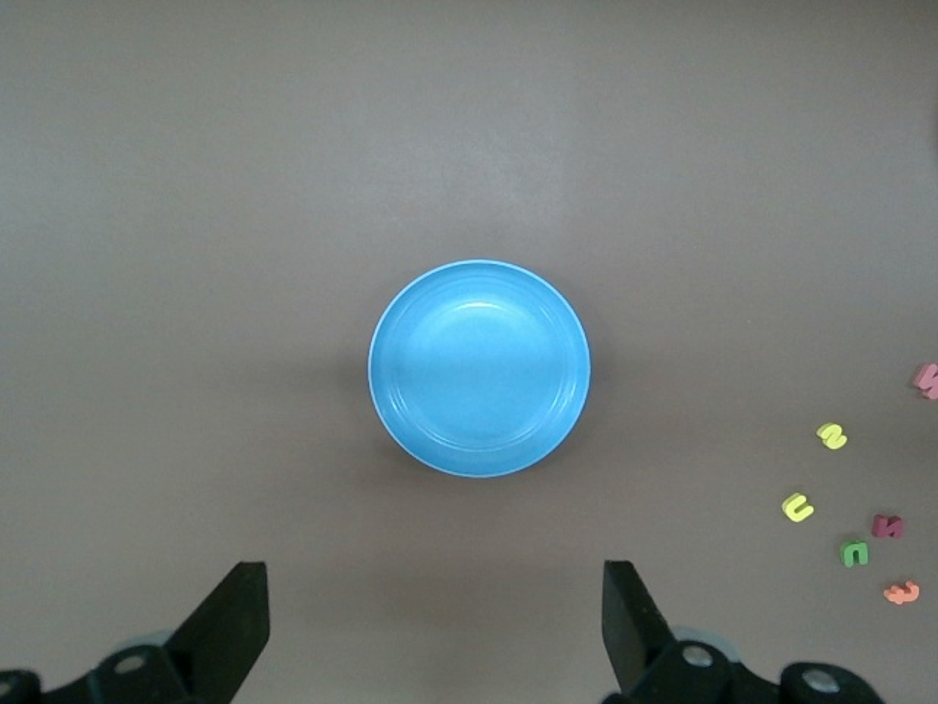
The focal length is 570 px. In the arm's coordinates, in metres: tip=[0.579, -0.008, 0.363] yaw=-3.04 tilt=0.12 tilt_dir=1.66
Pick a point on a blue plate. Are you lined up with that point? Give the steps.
Blue plate: at (479, 352)
Spot straight below the gripper: (462, 345)
Error right in the picture ≈ 0.015 m
Error up in the picture ≈ -0.007 m
Picture right, in the arm's axes = (cos(yaw), sin(yaw)) = (cos(-3.04), sin(-3.04)) = (-0.995, -0.101)
Picture up, in the arm's axes = (-sin(yaw), cos(yaw)) = (0.101, -0.995)
Move = error right × picture right + error up × picture up = 0.015 × (-0.995, -0.101) + (-0.007) × (0.101, -0.995) = (-0.016, 0.005) m
Goal = tip + move = (0.579, -0.008) + (-0.016, 0.005) = (0.563, -0.003) m
Distance to move = √((-0.016)² + 0.005²) = 0.017 m
Lined up (within 0.02 m)? 0.017 < 0.02, so yes
